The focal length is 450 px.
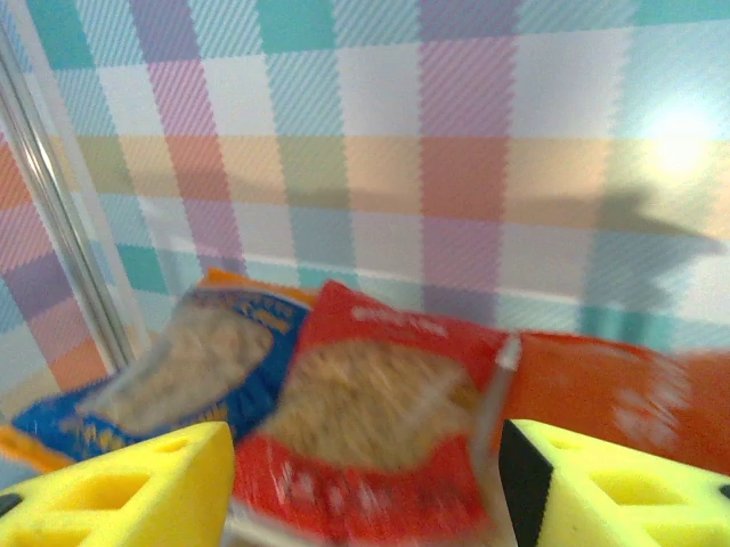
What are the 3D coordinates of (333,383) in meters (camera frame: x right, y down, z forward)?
(-0.018, 0.077, 0.319)

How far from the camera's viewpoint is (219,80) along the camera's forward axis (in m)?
0.517

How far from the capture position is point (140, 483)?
6.9 cm

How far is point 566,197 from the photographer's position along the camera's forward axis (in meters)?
0.430

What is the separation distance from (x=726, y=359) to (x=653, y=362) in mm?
50

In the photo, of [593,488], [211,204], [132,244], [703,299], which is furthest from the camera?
[132,244]

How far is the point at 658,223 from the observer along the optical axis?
40.8 cm

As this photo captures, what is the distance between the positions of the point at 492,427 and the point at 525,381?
41 mm

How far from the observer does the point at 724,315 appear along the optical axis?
42.3 cm

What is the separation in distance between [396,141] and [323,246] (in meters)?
0.168

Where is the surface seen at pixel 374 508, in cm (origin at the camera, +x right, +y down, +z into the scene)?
(0.8, 13.0, 24.7)

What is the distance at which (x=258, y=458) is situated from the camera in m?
0.274

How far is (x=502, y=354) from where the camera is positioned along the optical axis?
0.357 meters

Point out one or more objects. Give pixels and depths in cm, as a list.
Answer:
- red bag [376, 423]: 29.2 cm

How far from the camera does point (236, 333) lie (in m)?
0.372

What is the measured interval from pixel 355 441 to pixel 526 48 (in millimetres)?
352

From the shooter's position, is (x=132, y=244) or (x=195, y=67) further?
(x=132, y=244)

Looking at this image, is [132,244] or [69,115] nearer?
[69,115]
